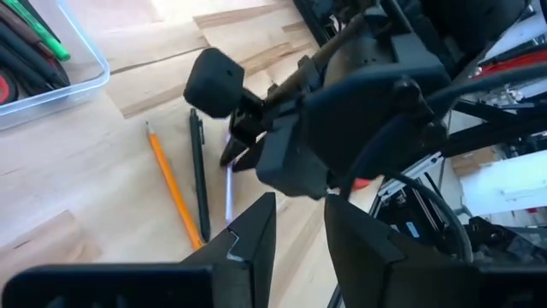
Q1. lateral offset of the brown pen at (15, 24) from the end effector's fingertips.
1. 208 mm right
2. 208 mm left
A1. 2.

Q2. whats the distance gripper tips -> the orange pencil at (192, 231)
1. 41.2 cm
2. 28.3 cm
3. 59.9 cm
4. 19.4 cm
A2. 4.

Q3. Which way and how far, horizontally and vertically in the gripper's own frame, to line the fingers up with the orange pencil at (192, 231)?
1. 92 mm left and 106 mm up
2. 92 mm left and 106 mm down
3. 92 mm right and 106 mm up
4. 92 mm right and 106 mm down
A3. 2.

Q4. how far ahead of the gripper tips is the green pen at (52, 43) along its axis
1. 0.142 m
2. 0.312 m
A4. 1.

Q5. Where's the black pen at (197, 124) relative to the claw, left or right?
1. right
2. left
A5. 2.

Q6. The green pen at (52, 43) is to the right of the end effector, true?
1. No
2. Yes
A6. 1.

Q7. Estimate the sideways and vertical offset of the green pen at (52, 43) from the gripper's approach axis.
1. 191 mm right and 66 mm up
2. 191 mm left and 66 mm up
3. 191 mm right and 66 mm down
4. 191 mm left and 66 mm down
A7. 2.

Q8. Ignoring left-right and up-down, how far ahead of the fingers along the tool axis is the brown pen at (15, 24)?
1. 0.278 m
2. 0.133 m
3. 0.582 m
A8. 2.

